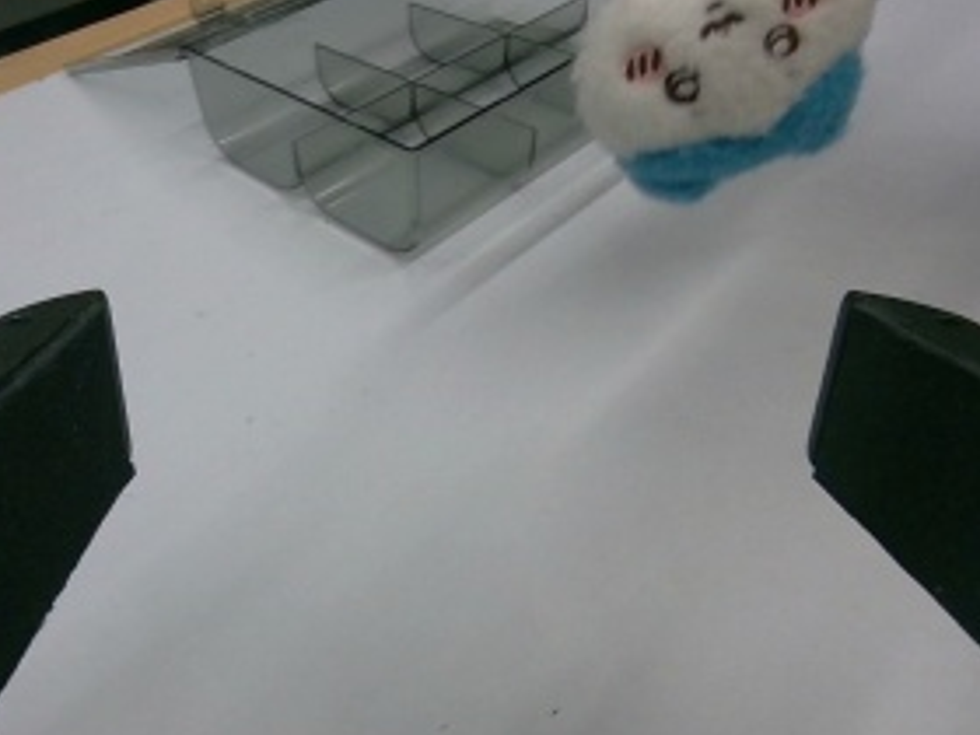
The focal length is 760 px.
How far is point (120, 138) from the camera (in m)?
0.338
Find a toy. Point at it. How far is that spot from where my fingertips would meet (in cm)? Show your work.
Where the fingertips would meet: pixel (481, 370), depth ≈ 11.2 cm
Toy: pixel (719, 61), depth ≈ 16.2 cm
Forward = object depth − fingertip depth = 16.2 − 11.2 = 5.0 cm
Right of the fingertips ≈ 5.6 cm
Down from the fingertips ≈ -6.5 cm
Distance = √(forward² + right² + down²) = √(5.0² + 5.6² + (-6.5)²) = 9.9 cm
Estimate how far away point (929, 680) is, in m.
0.154
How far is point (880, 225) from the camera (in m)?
0.263
